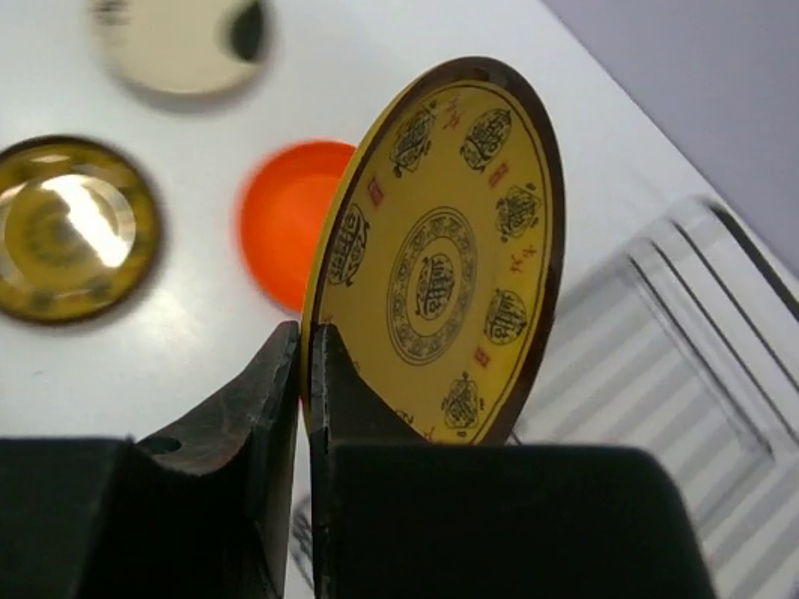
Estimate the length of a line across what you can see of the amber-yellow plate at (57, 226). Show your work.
Physical span ≈ 14.8 cm
Edge pixels: (11, 147), (101, 311)
Span in pixels = √((101 − 11)² + (311 − 147)²) = 187 px
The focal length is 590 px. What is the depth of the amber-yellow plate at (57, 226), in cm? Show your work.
Depth = focal length × physical span ÷ span in pixels = 590 × 14.8 ÷ 187 = 46.7 cm
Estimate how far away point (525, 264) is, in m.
0.24
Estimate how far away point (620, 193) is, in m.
0.57
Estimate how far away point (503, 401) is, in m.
0.24
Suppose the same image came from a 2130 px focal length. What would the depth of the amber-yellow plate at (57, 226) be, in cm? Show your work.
Depth = focal length × physical span ÷ span in pixels = 2130 × 14.8 ÷ 187 = 168.6 cm
